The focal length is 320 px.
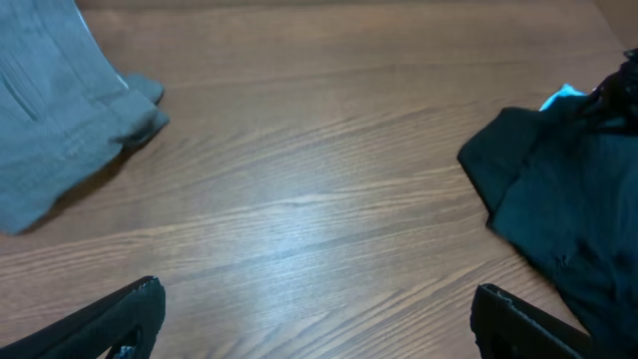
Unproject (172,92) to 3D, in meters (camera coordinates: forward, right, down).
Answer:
(0.496, -0.226, -0.135)

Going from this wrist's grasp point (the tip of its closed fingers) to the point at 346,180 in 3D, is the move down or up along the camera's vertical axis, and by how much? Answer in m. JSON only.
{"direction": "up", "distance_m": 0.032}

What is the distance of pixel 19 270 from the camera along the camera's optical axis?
1.221 feet

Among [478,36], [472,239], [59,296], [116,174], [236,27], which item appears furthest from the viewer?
[478,36]

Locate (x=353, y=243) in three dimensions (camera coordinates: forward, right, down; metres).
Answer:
(0.469, 0.048, 0.092)

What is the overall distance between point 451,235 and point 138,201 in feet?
1.50

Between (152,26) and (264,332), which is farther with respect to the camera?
(152,26)

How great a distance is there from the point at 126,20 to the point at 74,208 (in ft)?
1.05

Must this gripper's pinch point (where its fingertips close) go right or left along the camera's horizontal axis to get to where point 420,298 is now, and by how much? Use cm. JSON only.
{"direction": "right", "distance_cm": 14.4}

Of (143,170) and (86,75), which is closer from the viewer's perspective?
(86,75)

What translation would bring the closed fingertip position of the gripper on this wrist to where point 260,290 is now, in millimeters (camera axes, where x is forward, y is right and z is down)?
(325, -76, 110)

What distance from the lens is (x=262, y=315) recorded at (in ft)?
1.35

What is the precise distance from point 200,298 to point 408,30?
2.008ft

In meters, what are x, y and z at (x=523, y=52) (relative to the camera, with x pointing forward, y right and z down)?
(0.708, 0.450, -0.282)

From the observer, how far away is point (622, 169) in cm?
59.7

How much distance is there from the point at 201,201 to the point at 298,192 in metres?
0.14

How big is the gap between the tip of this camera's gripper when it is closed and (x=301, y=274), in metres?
0.36

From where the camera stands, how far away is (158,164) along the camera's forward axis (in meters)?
0.45

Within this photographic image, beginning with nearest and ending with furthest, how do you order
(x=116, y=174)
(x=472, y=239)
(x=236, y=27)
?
(x=116, y=174), (x=472, y=239), (x=236, y=27)

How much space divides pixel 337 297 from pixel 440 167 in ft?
0.92

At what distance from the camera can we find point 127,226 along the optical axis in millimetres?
413

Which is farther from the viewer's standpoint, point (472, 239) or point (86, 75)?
point (472, 239)

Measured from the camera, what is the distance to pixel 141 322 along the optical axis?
0.08m

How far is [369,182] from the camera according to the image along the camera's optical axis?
510mm

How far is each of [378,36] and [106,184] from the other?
531 mm

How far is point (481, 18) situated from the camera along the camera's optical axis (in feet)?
2.36

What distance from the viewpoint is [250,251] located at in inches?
17.12
